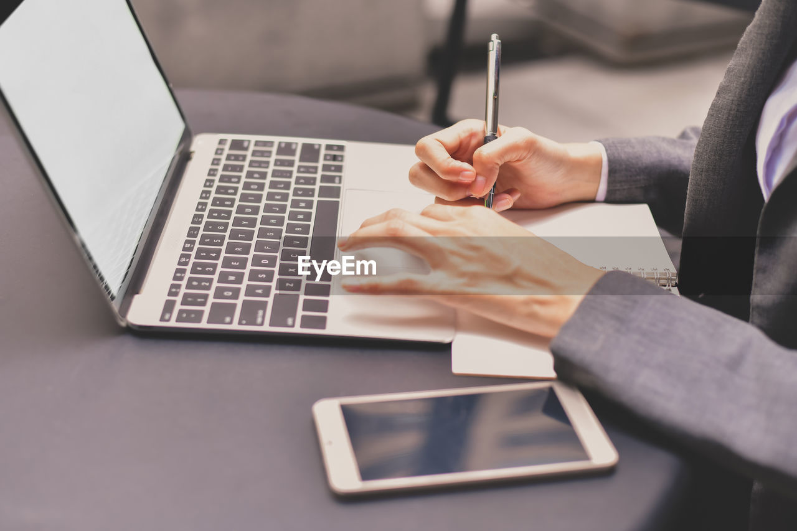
What's the camera's distance to the silver pen?
Answer:
76.1 centimeters.
Find the depth of the keyboard key located at (324, 230).
Answer:
73.2 centimeters.
Please report the distance between the lens and the spiral notebook.
Answer:
73.5 centimeters.
